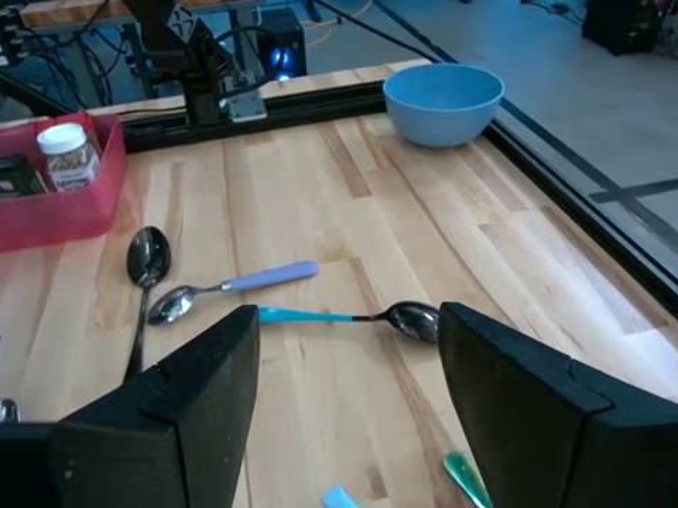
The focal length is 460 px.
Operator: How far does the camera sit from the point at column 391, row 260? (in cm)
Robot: Around 45.5 centimetres
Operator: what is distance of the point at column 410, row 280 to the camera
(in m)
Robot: Around 0.434 metres
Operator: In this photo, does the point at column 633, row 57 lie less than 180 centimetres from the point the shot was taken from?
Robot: No
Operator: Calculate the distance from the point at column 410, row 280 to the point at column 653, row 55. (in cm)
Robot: Around 354.5 centimetres
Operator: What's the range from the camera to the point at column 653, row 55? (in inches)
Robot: Around 120.8 inches
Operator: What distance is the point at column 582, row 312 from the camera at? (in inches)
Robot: Around 15.7 inches
